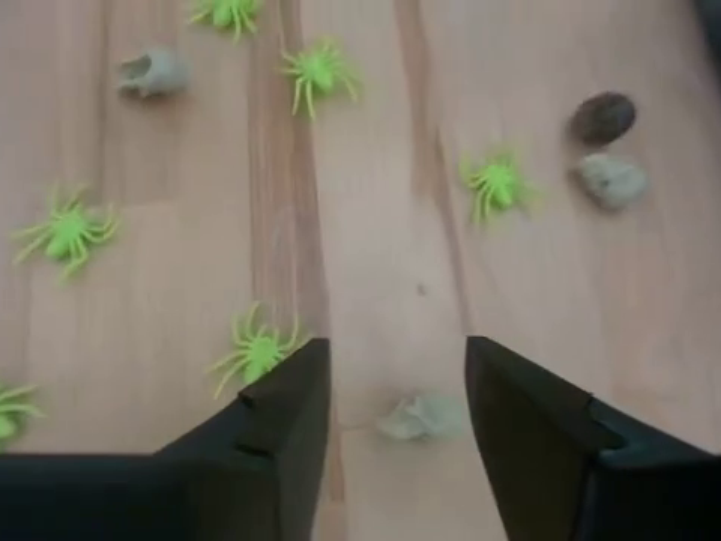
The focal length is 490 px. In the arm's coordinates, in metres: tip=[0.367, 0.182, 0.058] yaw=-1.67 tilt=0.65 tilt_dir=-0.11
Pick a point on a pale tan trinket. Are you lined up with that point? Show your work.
Pale tan trinket: pixel (422, 417)
Going straight down, the gripper lands at: (377, 375)
Error right in the picture ≈ 0.014 m
Error up in the picture ≈ -0.013 m
Picture right, in the arm's axes = (cos(yaw), sin(yaw)) = (cos(-1.67), sin(-1.67)) = (-0.099, -0.995)
Picture up, in the arm's axes = (-sin(yaw), cos(yaw)) = (0.995, -0.099)
Move = error right · picture right + error up · picture up = 0.014 · (-0.099, -0.995) + (-0.013) · (0.995, -0.099) = (-0.014, -0.013) m
New position = tip + move = (0.367, 0.182) + (-0.014, -0.013) = (0.353, 0.169) m
Distance to move = √((-0.014)² + (-0.013)²) = 0.019 m
Lined up (within 0.02 m)? 0.019 < 0.02, so yes
